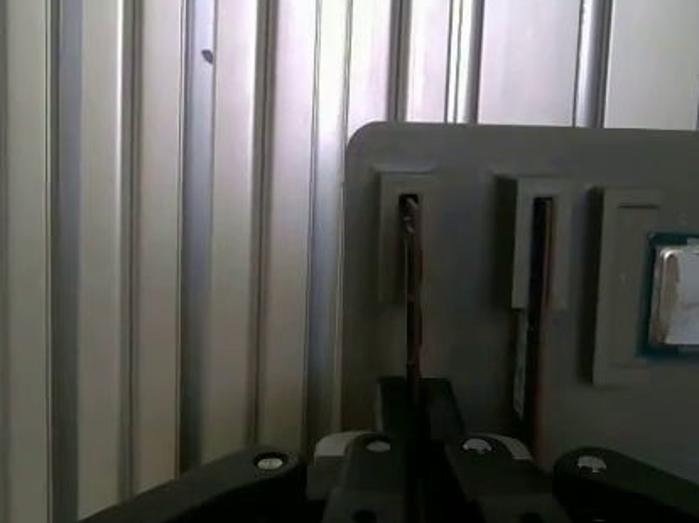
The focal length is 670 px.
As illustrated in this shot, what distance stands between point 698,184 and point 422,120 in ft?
0.273

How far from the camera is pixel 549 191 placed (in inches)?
6.72

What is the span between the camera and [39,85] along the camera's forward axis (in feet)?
0.643

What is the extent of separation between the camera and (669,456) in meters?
0.208

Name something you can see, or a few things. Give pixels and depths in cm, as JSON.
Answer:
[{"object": "grey parts tray", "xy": [498, 159], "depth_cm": 19.1}, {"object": "ram", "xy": [409, 285], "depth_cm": 18.8}]

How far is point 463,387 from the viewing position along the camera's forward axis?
0.203 meters

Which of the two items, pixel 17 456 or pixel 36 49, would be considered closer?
pixel 36 49

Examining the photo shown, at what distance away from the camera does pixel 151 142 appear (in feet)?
0.654

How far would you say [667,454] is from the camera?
20.8cm

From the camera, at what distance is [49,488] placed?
0.217m

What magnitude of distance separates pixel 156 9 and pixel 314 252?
8.6 centimetres

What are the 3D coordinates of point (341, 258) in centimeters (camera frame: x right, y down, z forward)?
(-0.2, -0.1, 20.2)

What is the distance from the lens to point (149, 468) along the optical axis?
0.216m

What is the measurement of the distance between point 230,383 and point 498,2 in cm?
14.2

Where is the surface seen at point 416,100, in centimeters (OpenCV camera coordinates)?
(2.0, -4.8, 19.7)

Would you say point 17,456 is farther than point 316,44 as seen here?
Yes

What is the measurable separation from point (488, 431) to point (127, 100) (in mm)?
147
